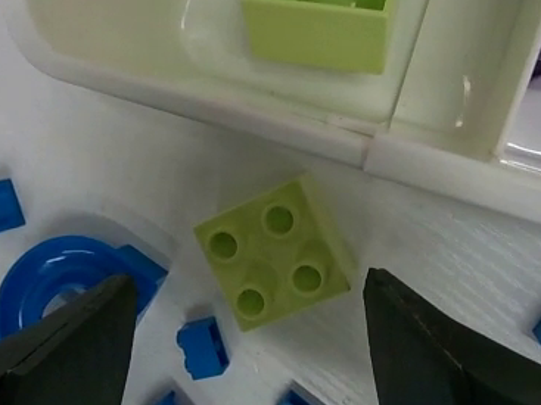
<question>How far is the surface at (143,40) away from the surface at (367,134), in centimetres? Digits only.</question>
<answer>7.4</answer>
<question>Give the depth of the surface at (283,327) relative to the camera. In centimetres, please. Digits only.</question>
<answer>17.0</answer>
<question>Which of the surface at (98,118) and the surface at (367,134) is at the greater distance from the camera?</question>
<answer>surface at (98,118)</answer>
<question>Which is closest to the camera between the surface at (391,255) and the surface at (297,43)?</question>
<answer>surface at (297,43)</answer>
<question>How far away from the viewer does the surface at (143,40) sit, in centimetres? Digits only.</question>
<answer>14.6</answer>
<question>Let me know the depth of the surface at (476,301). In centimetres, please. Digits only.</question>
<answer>15.6</answer>
